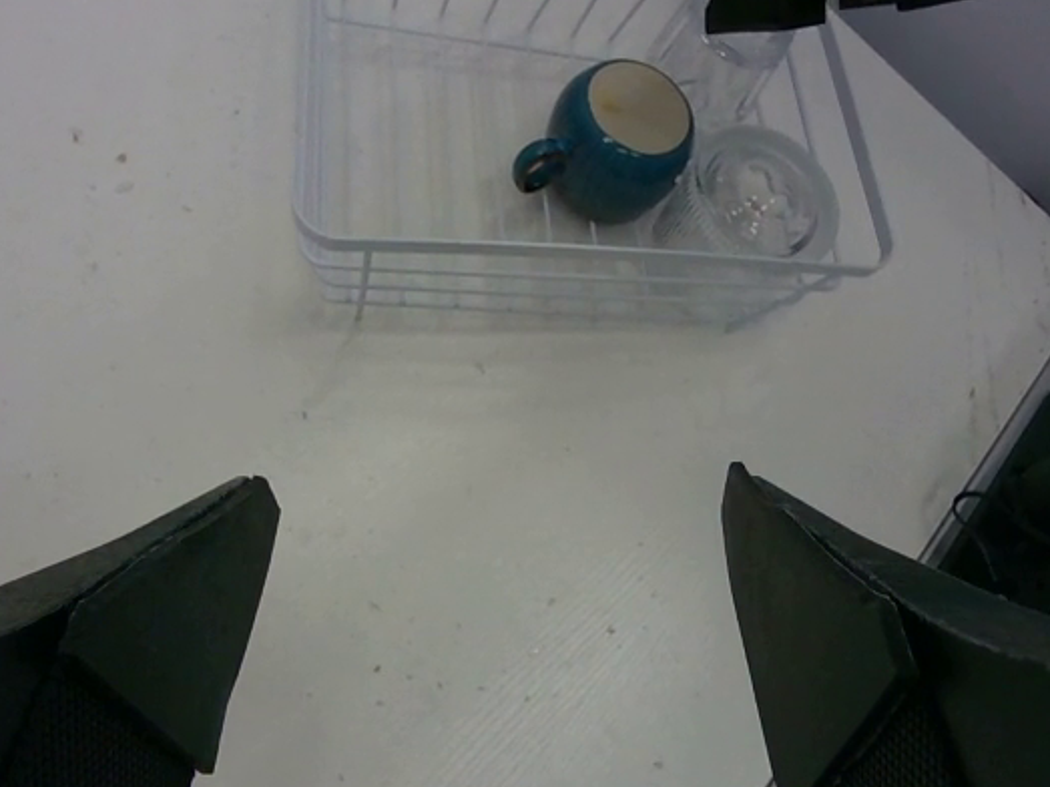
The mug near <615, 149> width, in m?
0.081 meters
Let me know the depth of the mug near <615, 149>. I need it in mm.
425 millimeters
